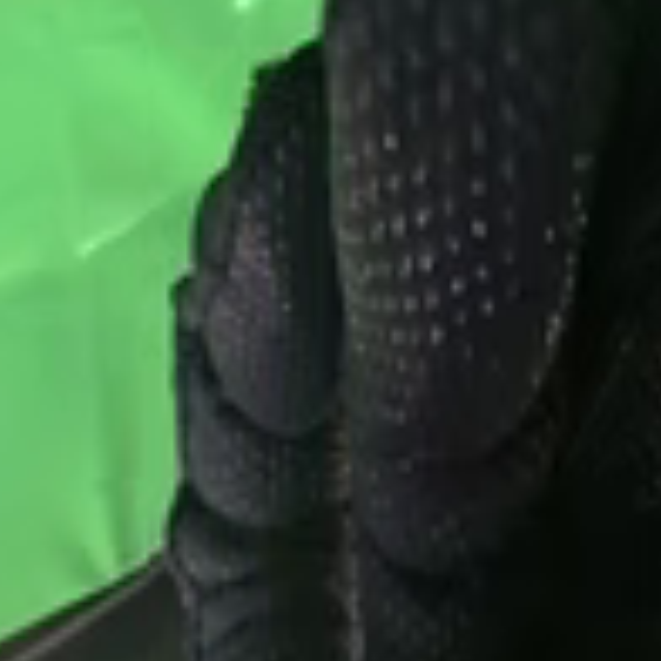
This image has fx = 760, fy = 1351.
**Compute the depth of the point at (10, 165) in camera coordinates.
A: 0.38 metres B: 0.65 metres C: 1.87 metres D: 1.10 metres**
D

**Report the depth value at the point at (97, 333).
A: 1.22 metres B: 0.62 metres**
A

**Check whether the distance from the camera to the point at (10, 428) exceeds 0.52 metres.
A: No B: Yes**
B

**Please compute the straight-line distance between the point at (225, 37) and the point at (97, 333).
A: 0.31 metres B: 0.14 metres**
A

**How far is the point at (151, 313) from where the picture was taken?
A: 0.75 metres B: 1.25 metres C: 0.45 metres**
B

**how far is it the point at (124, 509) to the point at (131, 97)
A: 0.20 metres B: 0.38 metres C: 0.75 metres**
B

